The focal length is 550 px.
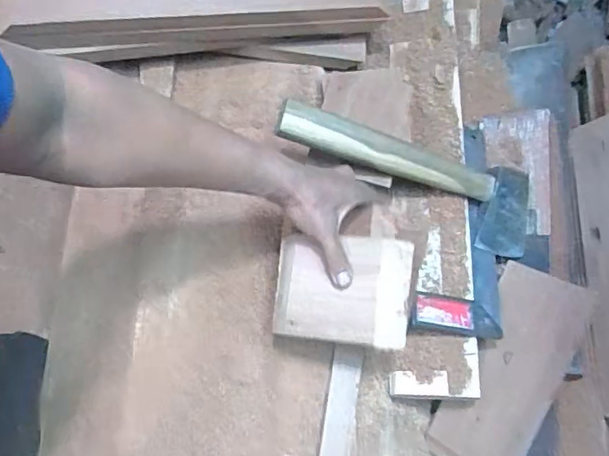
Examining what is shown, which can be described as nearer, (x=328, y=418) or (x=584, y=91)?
(x=328, y=418)

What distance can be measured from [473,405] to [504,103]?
426mm

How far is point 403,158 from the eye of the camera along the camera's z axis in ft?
2.180

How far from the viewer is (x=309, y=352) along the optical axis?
0.676m

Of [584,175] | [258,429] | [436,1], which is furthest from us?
[436,1]

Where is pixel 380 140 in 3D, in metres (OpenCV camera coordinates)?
(0.091, -0.105, 0.661)

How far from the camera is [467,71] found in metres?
0.835

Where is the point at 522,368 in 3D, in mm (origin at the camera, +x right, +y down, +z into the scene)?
(266, 172, 676)

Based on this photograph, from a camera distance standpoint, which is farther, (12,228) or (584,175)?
(12,228)

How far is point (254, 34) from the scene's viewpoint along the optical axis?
2.423 feet

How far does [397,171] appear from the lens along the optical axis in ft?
2.203

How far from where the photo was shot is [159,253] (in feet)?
2.346

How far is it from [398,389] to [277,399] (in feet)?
0.473

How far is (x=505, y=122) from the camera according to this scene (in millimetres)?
785

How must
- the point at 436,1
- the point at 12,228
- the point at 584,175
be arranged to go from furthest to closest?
the point at 12,228 → the point at 436,1 → the point at 584,175

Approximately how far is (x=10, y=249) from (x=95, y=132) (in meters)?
1.100

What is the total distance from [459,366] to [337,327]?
17.2 cm

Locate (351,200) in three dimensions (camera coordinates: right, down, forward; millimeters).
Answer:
(52, -30, 604)

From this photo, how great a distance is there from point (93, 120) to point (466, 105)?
0.593m

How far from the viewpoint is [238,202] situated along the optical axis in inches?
28.57

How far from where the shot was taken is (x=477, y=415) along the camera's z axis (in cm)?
68.3

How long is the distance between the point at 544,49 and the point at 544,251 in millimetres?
308

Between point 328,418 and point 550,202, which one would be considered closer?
point 328,418
